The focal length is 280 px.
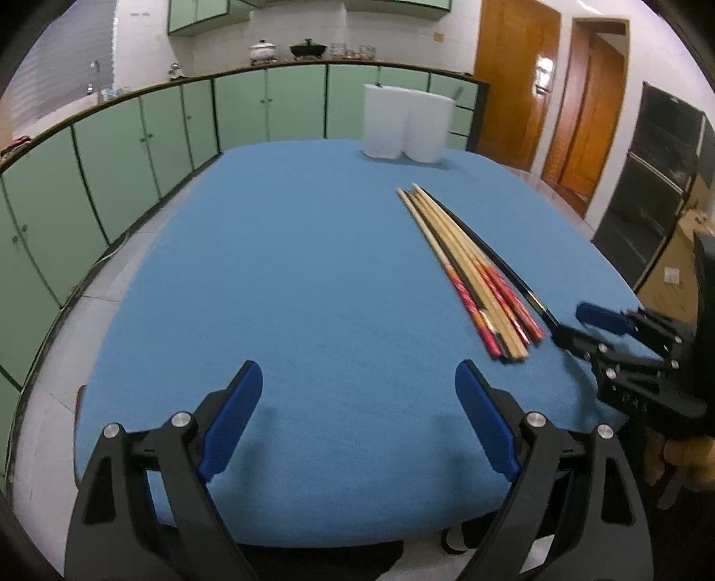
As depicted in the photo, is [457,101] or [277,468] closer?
[277,468]

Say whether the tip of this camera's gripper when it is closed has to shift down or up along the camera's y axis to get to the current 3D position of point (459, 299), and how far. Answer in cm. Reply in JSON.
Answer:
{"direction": "up", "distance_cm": 3.0}

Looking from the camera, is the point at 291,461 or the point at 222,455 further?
the point at 291,461

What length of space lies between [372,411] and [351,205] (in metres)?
0.217

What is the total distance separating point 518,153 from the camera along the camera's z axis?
90.21 inches

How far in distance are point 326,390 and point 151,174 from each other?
5.772 feet

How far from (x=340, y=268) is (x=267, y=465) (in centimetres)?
14.7

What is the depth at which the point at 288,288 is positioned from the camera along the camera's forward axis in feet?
0.627

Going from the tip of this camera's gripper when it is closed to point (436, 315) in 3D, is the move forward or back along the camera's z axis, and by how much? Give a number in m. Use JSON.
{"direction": "forward", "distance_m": 0.052}

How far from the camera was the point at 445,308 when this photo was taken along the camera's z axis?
0.614 ft

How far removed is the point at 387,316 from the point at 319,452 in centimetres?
9.6

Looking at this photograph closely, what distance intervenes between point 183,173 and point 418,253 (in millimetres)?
1977

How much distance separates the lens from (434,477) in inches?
4.27

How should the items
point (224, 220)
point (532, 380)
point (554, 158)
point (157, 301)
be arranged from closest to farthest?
point (532, 380)
point (157, 301)
point (224, 220)
point (554, 158)

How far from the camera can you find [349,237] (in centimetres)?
24.0

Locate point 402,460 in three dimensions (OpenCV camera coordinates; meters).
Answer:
(0.021, 0.081, 0.115)

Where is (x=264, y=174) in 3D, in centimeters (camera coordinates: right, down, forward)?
(-13.3, -16.6, 34.4)

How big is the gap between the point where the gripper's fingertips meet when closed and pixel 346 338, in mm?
36

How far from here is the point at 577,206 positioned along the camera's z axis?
1905 millimetres

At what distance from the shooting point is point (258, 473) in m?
0.104

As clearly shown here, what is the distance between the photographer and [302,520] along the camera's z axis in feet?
0.297

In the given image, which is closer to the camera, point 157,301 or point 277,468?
point 277,468

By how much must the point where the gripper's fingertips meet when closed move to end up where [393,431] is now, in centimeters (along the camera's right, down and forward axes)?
(1.8, 3.5, -0.5)

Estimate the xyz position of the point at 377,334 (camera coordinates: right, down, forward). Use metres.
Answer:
(0.011, 0.026, 0.168)

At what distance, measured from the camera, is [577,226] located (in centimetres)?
157.0

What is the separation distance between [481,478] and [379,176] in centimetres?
35.6

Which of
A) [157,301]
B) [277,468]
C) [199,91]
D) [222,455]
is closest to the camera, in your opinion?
[222,455]
